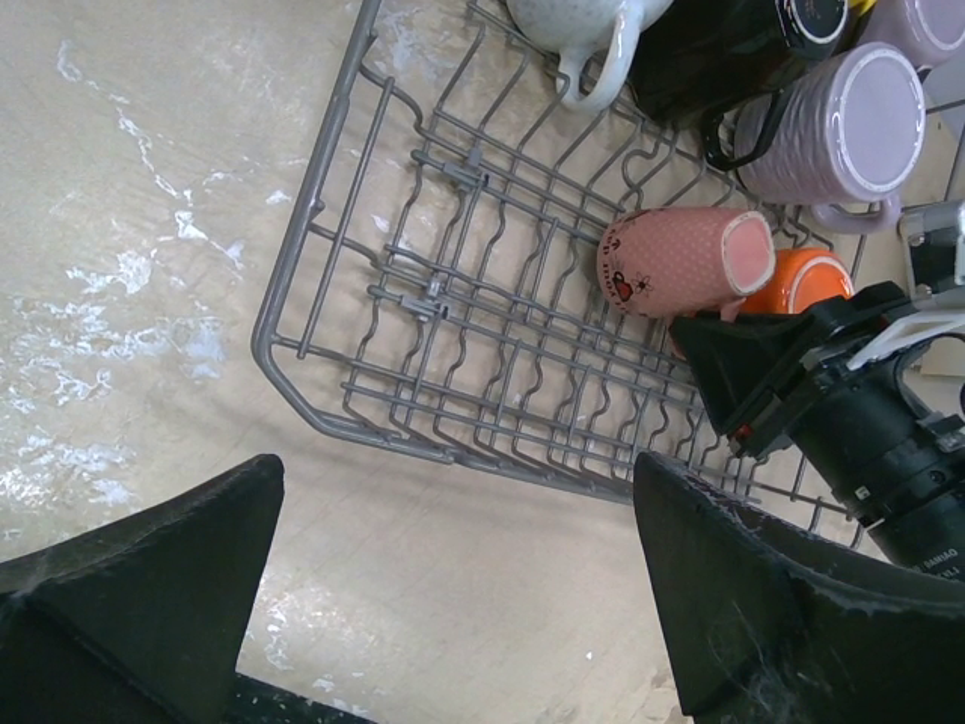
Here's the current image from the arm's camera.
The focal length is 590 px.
> Forward gap along the approach axis between gripper tips and the pink cup seen at [668, 263]?
about 19.0 centimetres
> is the mauve cup seen at [849, 142] on the gripper's right side
yes
> how far is the hand from the orange cup seen at [808, 278] at the finger tips
about 31.6 centimetres
